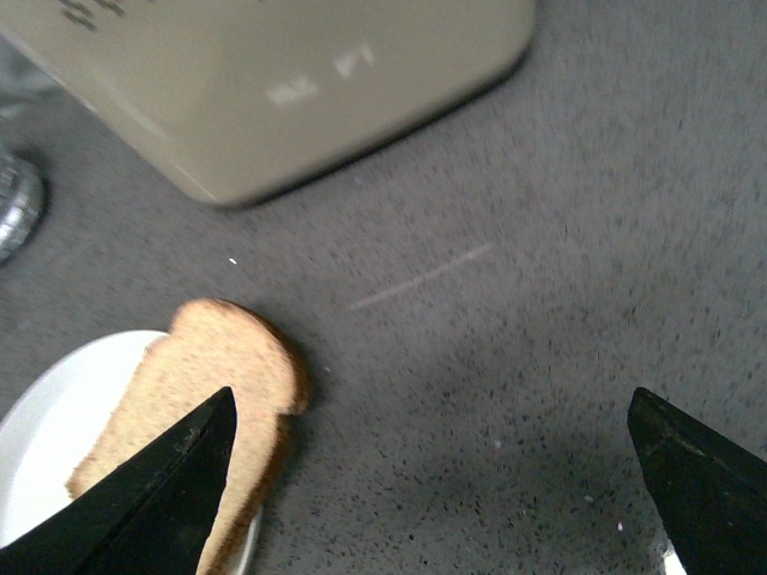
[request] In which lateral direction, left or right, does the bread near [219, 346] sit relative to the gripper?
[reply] left
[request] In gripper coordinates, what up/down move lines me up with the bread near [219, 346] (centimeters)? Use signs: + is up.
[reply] -7.4
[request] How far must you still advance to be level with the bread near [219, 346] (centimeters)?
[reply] 11.9
